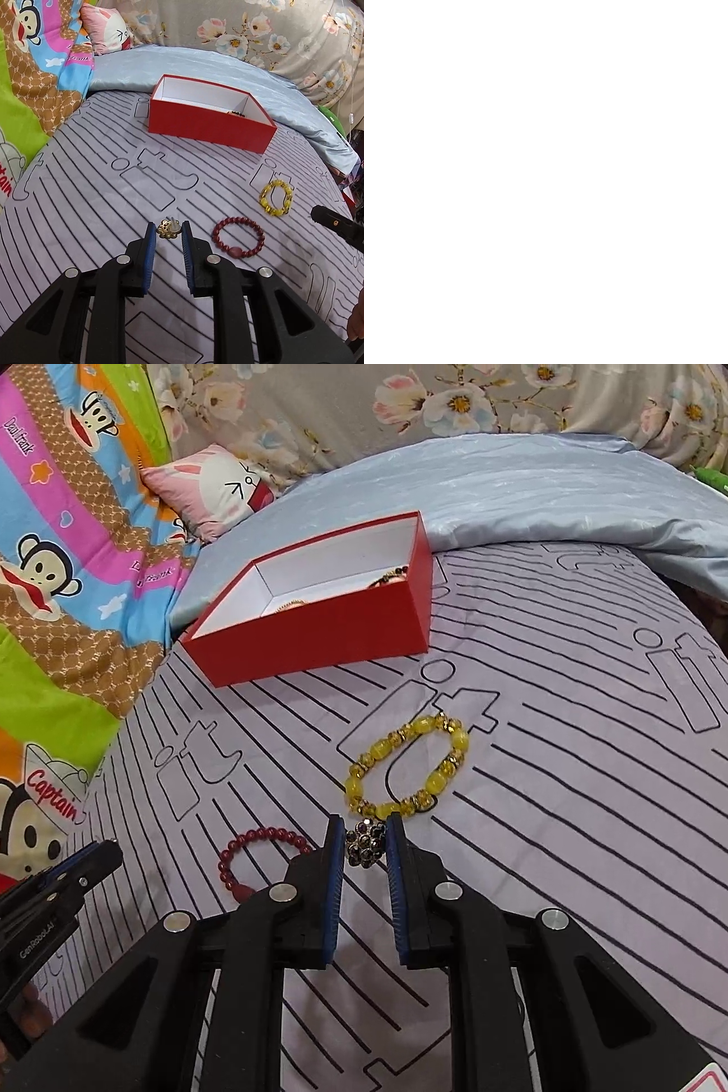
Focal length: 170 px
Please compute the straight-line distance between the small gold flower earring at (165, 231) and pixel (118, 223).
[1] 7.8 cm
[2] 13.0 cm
[1]
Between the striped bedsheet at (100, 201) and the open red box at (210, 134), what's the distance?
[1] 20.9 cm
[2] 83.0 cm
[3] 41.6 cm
[1]
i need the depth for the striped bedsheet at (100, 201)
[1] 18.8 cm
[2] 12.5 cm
[1]
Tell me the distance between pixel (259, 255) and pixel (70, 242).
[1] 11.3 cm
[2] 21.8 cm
[2]
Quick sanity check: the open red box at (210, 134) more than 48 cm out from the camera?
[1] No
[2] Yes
[1]
